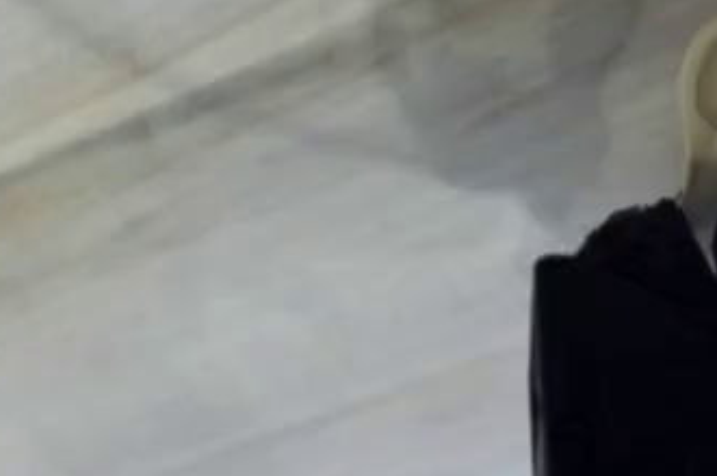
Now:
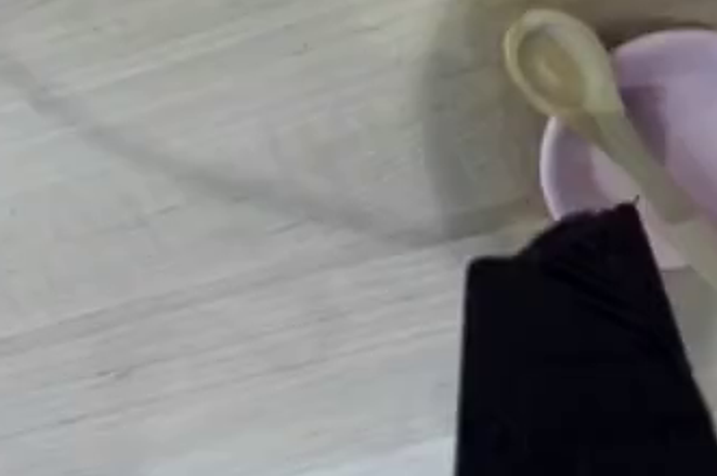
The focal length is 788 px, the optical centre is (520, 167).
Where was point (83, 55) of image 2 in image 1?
[420, 183]
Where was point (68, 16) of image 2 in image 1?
[409, 155]
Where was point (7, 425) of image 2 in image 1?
[352, 469]
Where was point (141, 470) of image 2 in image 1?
out of view
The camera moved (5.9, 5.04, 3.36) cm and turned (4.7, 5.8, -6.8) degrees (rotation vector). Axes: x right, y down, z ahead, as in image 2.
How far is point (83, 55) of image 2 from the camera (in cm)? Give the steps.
In image 1: (420, 183)
Lens distortion: small
Corrected for the turn = (420, 183) rotated by (-4.7, -5.8, 6.8) degrees = (332, 232)
Disparity in x = 332 − 83 = 249 px
Pixels from centre = 332 − 520 = -188 px
Depth = (focal length × move right − pixels from centre × move ahead) ÷ disparity = (788 × 5.9 − (-188) × 3.36) ÷ 249 = (4649.2 − (-631.68)) ÷ 249 = 5280.88 ÷ 249 = 21.2 cm
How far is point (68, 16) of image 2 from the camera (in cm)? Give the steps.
In image 1: (409, 155)
Lens distortion: small
Corrected for the turn = (409, 155) rotated by (-4.7, -5.8, 6.8) degrees = (324, 202)
Disparity in x = 324 − 68 = 256 px
Pixels from centre = 324 − 520 = -196 px
Depth = (focal length × move right − pixels from centre × move ahead) ÷ disparity = (788 × 5.9 − (-196) × 3.36) ÷ 256 = (4649.2 − (-658.56)) ÷ 256 = 5307.76 ÷ 256 = 20.7 cm
